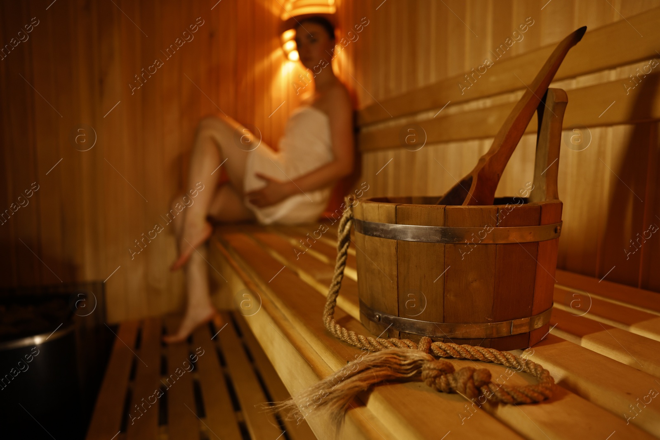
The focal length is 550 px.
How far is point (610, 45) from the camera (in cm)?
92.2
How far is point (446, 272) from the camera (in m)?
0.617
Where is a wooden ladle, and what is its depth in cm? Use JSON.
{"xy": [507, 135], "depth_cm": 72.5}
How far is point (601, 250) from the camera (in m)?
0.986
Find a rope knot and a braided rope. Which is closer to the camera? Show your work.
Rope knot: at (454, 378), depth ≈ 55.9 cm
Braided rope: at (438, 349), depth ≈ 62.3 cm
Compare the depths: 55.9 < 62.3
Closer to the camera: rope knot
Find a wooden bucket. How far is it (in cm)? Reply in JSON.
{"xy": [465, 261], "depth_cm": 61.3}
